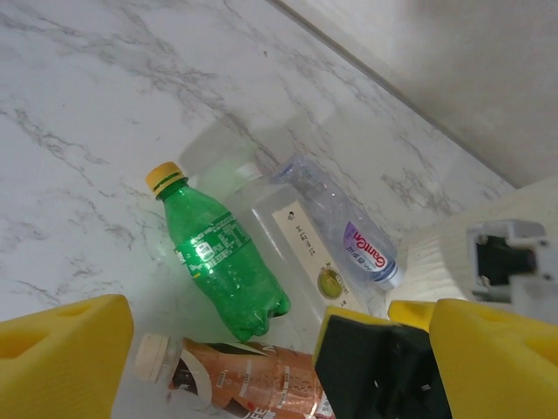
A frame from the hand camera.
From the jaws, how far left or right is the green bottle?
(1) right 5 centimeters
(2) left 5 centimeters
-> 2
How far to go forward till I'm level with the green bottle?
(1) 14 centimeters
(2) 8 centimeters
(3) 25 centimeters
(4) 5 centimeters
-> 1
